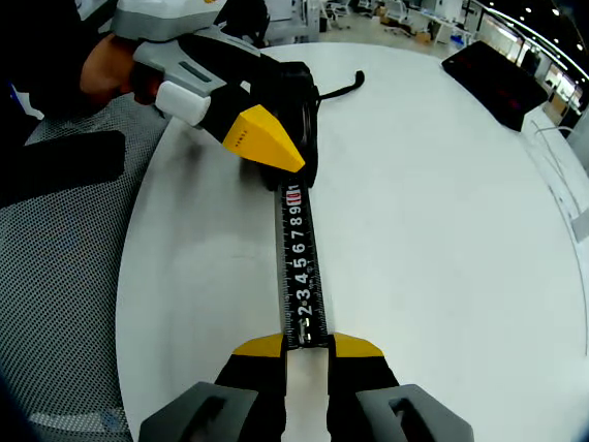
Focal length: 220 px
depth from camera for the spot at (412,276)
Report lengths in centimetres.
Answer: Around 13.8 centimetres.
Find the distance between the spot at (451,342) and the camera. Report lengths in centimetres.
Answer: Looks like 11.1 centimetres.
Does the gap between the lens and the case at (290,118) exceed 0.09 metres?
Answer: yep
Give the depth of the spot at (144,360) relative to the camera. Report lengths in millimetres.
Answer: Depth: 120 millimetres.
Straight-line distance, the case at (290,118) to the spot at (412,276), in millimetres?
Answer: 140 millimetres
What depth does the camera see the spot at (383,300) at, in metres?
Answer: The camera is 0.133 metres from the spot at (383,300).
